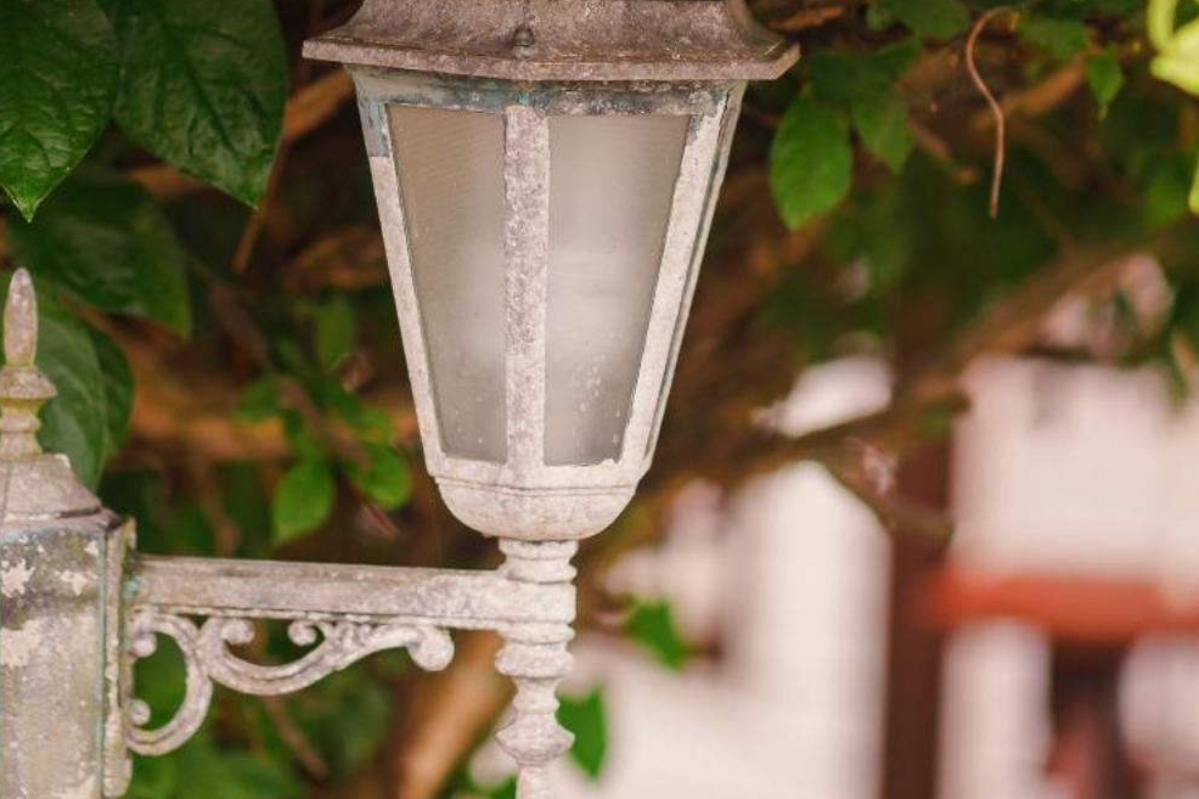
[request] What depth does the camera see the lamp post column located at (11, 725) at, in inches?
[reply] 62.5 inches or so.
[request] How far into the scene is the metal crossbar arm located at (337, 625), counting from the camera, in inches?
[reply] Roughly 62.6 inches from the viewpoint.
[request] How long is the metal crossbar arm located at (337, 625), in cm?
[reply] Around 18.4 centimeters long.
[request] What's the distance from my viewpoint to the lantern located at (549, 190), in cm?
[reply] I'd estimate 150.0 centimeters.
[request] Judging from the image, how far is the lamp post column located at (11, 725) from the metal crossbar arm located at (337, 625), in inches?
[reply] roughly 5.6 inches
